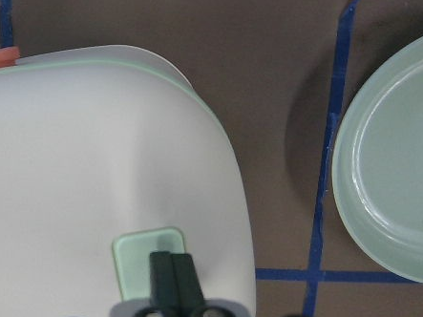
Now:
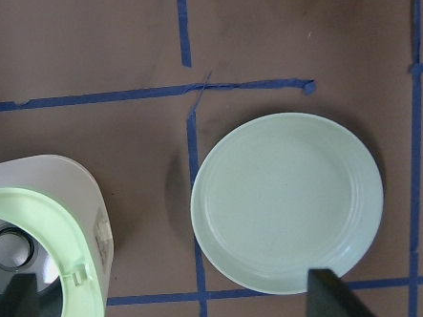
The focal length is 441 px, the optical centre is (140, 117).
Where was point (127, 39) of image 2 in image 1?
out of view
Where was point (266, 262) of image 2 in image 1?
[418, 238]
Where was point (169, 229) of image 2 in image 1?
[283, 179]
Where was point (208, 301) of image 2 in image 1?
[320, 283]
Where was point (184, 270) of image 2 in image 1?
[294, 239]
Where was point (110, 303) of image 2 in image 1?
hidden
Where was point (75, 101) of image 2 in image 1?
out of view
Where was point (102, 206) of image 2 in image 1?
hidden
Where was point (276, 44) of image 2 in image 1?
out of view
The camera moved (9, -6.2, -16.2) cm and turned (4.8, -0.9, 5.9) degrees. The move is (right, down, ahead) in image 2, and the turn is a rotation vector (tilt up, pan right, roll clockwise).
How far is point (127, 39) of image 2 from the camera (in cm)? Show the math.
In image 1: out of view, so can't triangulate
Estimated depth ≈ 46.8 cm
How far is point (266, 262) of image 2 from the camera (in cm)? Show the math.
In image 1: (418, 238)
Lens distortion: small
With the camera's turn undone = (418, 238) rotated by (-4.8, 0.9, -5.9) degrees = (448, 249)
Parallax in x = 448 - 266 = 182 px
Pixels from centre = 448 - 140 = 308 px
Depth = (focal length * move right - pixels from centre * move ahead) / parallax = (441 * 9 - 308 * (-16.2)) / 182 = (3969 - (-4989.6)) / 182 = 8958.6 / 182 = 49.2 cm
